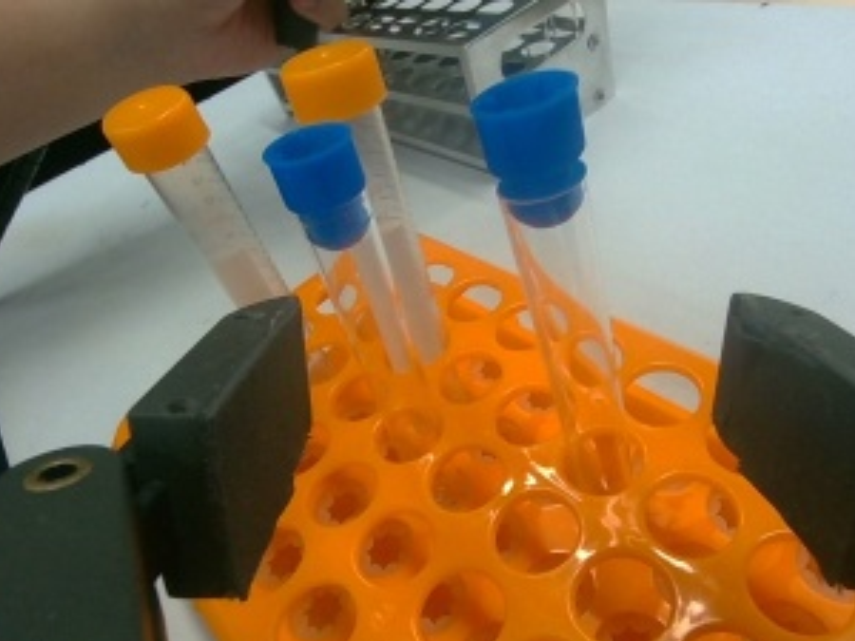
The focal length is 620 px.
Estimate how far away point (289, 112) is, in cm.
47.3
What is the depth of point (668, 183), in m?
0.29
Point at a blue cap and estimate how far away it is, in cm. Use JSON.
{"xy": [312, 160], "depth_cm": 10.4}
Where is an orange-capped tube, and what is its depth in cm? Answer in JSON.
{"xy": [152, 126], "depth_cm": 13.6}
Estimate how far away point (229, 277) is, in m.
0.17
